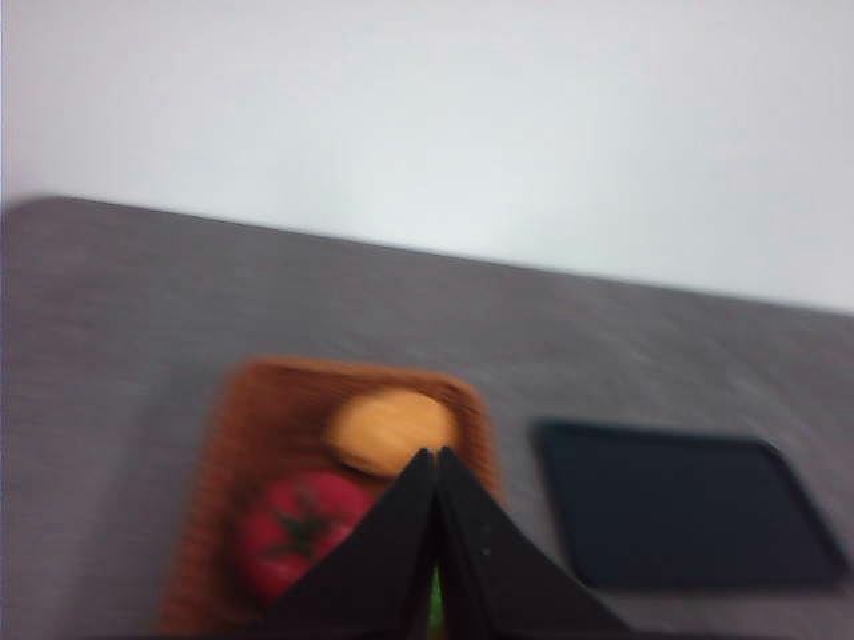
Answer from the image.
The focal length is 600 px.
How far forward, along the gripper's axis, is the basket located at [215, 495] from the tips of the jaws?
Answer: 208 millimetres
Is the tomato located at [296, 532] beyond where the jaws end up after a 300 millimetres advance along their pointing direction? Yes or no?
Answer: No
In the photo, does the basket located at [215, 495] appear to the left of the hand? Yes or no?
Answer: Yes
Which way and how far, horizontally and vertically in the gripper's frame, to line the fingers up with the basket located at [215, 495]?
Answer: Left 137 millimetres and down 161 millimetres
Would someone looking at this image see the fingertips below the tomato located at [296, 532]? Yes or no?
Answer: No
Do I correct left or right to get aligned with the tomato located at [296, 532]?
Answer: Left
